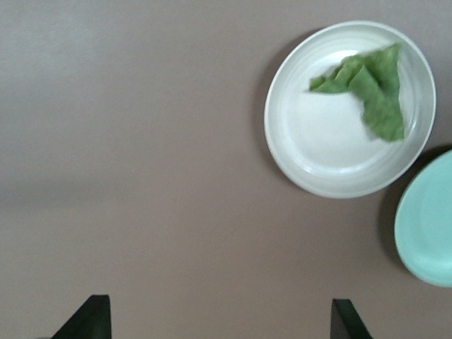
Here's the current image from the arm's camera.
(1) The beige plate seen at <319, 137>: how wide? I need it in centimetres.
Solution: Close to 20.1 cm.
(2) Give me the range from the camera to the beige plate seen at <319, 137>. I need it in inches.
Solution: It's roughly 17.7 in from the lens.
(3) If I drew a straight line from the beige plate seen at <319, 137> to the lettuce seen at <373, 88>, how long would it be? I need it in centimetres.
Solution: About 8.1 cm.
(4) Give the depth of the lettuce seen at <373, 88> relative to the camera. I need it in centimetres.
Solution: Roughly 41.0 cm.
